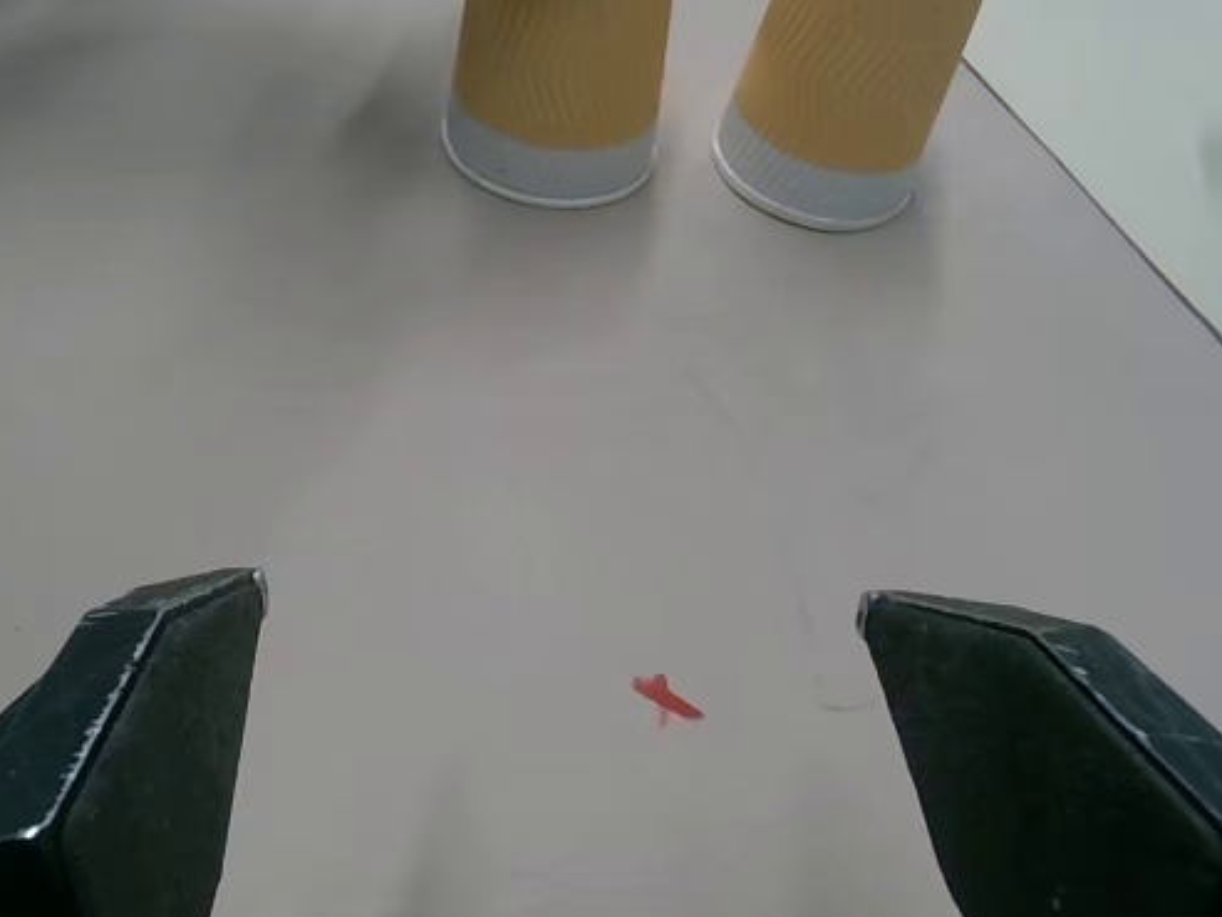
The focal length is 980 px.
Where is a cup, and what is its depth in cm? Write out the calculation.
Location: (551, 115)
Endpoints: (456, 66), (661, 89)
Span in the image = √((661 − 456)² + (89 − 66)²) = 206 px
True span ≈ 6.4 cm
Distance from the camera = focal length × true span / span in the image = 980 × 6.4 / 206 = 30.4 cm
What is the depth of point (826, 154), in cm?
30.1
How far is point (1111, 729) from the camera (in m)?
0.066
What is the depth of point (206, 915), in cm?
8.1
